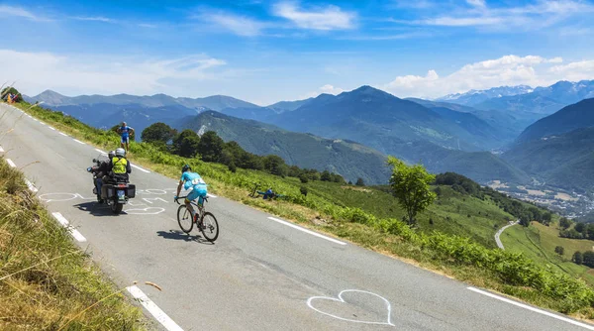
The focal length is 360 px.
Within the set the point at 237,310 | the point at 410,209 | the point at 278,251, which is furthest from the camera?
the point at 410,209

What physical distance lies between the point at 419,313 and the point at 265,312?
2806 mm

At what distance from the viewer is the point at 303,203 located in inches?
609

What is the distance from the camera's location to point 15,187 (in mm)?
7523

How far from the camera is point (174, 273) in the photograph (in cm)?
762

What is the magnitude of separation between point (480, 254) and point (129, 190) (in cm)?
1064

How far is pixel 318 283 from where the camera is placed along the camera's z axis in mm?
7613

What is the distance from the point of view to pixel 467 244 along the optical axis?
10.5 metres

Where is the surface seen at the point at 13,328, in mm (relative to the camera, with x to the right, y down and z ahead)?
(-2902, 1666, 3732)

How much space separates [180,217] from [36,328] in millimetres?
7049

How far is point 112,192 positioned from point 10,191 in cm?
427

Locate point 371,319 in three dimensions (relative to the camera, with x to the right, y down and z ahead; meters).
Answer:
(1.29, 2.67, 6.32)

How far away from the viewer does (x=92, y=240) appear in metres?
9.20

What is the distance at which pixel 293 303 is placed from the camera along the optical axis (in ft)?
21.9

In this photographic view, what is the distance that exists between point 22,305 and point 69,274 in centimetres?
153

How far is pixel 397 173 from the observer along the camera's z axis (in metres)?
44.6

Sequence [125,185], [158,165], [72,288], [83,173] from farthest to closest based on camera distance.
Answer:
1. [158,165]
2. [83,173]
3. [125,185]
4. [72,288]

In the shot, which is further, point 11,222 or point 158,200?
point 158,200

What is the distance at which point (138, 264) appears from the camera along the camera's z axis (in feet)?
26.0

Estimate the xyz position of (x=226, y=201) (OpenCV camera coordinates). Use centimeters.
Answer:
(-284, 145, 1463)

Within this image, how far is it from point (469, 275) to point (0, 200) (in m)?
9.70

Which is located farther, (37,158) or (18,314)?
(37,158)

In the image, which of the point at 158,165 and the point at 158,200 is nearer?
the point at 158,200
